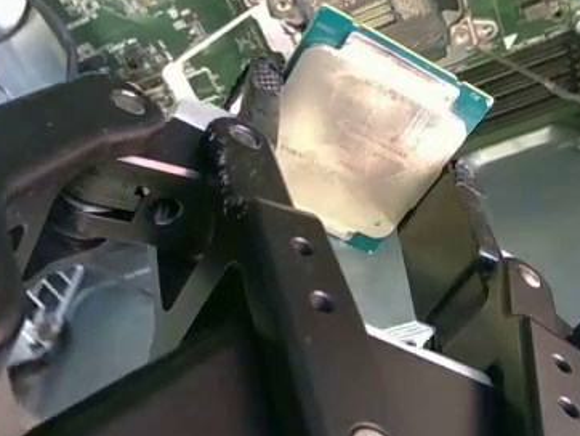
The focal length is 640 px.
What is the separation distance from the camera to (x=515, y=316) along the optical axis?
10.4cm

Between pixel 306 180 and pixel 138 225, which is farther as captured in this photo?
pixel 306 180

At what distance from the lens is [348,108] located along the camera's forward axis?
0.138 meters

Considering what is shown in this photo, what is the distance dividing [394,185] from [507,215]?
0.532 ft

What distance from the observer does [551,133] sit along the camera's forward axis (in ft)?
1.048

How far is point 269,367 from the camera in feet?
0.238

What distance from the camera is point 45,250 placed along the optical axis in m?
0.097

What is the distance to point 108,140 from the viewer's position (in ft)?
0.311

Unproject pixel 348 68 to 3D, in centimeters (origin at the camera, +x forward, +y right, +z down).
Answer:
(13.3, 1.2, -3.2)

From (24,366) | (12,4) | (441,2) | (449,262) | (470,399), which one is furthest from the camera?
(24,366)

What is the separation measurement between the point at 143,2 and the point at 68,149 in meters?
0.222

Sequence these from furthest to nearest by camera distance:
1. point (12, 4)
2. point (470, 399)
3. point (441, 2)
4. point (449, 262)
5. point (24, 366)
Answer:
point (24, 366) > point (12, 4) > point (441, 2) > point (449, 262) > point (470, 399)

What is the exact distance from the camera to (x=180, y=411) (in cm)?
6.5

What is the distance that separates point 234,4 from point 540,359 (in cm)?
23.8

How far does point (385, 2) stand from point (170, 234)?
0.209 m

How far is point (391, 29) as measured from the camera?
288 mm

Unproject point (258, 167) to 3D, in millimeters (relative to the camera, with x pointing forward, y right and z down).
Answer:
(107, -5, -9)

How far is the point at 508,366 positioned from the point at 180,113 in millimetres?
72

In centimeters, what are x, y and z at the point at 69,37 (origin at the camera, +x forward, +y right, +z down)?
(29.1, -10.1, -8.3)

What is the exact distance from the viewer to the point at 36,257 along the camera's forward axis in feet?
0.314

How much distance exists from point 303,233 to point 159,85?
0.797 ft

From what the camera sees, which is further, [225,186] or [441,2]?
[441,2]

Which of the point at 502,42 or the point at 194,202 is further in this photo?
the point at 502,42
